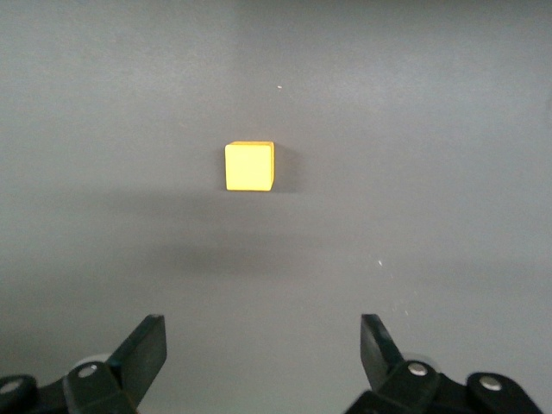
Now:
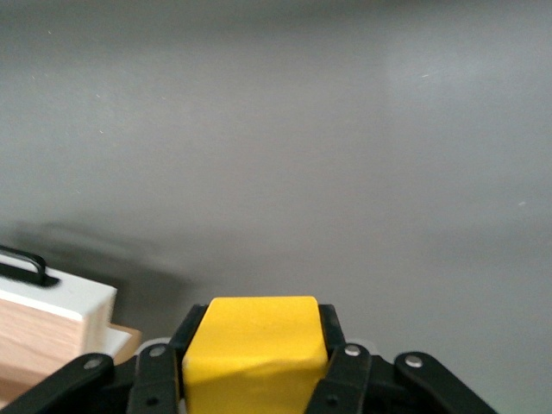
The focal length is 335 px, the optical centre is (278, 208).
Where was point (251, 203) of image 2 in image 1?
[61, 203]
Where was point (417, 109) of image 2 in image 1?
[267, 127]
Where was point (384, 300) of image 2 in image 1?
[210, 345]
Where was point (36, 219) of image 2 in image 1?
out of view
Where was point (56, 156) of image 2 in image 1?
out of view
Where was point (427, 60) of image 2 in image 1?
[285, 70]
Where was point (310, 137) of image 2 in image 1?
[135, 138]
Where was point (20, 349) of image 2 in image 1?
out of view
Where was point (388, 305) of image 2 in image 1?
[215, 351]
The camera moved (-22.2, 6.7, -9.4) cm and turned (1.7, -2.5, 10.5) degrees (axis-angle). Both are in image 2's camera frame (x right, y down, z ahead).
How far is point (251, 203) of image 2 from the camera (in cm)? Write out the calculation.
Same point in image 1: (61, 203)
Lens distortion: small
With the camera's turn undone = (61, 203) rotated by (-1.7, 2.5, -10.5) degrees = (84, 250)
Parallax in x = 84 − 251 = -167 px
Pixels from centre = 84 − 278 = -194 px
Depth = (focal length × move right − pixels from centre × move ahead) / parallax = (335 × (-22.2) − (-194) × (-9.4)) / (-167) = (-7437 − 1823.6) / (-167) = -9260.6 / (-167) = 55.5 cm
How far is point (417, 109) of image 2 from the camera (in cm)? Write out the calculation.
Same point in image 1: (267, 127)
Lens distortion: small
With the camera's turn undone = (267, 127) rotated by (-1.7, 2.5, -10.5) degrees = (268, 139)
Parallax in x = 268 − 417 = -149 px
Pixels from centre = 268 − 278 = -10 px
Depth = (focal length × move right − pixels from centre × move ahead) / parallax = (335 × (-22.2) − (-10) × (-9.4)) / (-149) = (-7437 − 94) / (-149) = -7531 / (-149) = 50.5 cm
